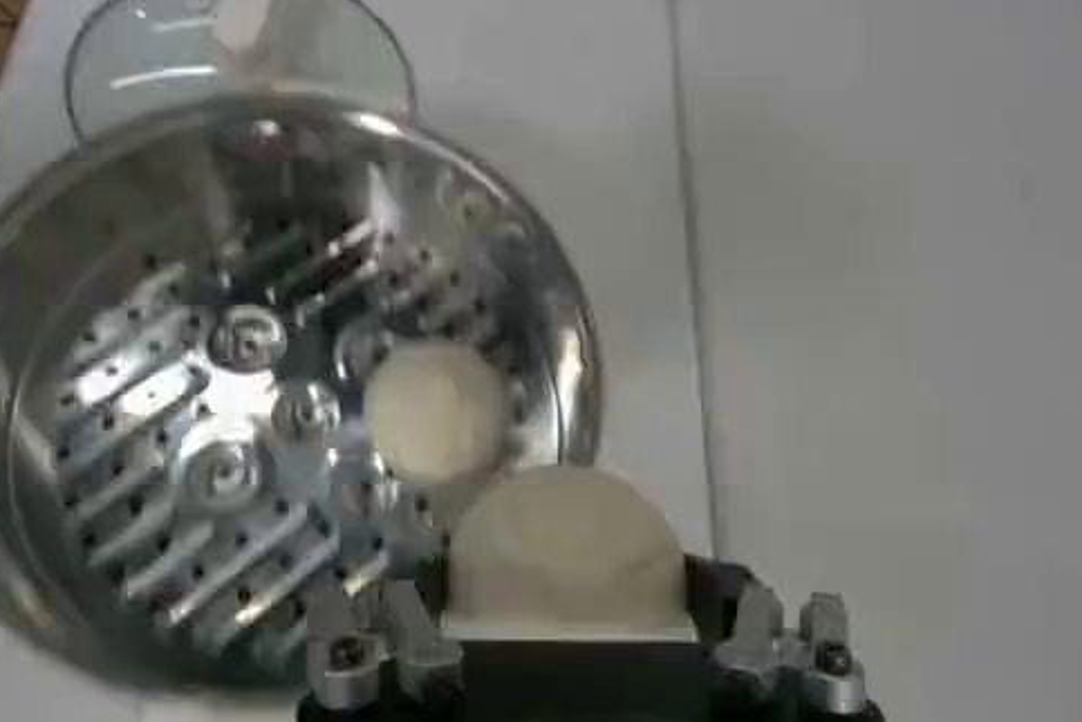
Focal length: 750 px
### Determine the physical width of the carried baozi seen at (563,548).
61 mm

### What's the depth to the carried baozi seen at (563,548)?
195 mm

